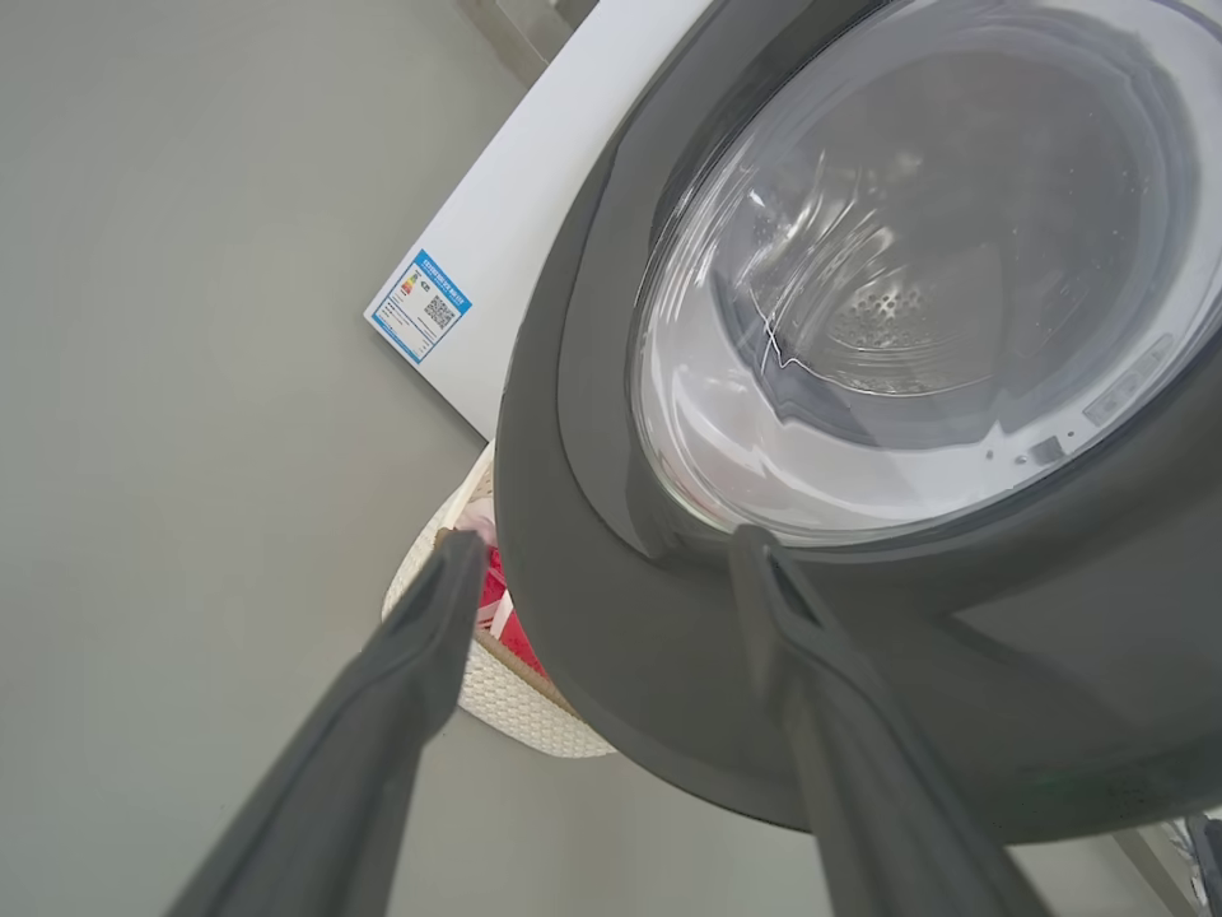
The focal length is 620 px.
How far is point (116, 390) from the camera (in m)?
0.49
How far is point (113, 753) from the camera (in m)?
0.39
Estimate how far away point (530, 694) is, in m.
0.50
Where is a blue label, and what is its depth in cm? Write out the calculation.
Pixel: (418, 305)
Edges: (394, 284), (447, 333)
Span in pixels = sqrt((447 - 394)^2 + (333 - 284)^2) = 72 px
Physical span: about 7.4 cm
Distance = focal length * physical span / span in pixels = 620 * 7.4 / 72 = 63.7 cm
